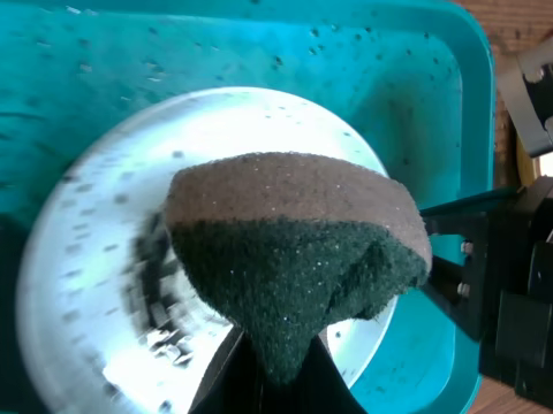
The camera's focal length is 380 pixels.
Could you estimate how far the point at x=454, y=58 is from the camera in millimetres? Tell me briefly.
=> Approximately 250 millimetres.
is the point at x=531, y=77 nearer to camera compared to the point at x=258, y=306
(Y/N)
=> N
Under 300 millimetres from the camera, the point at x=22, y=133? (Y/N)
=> Y
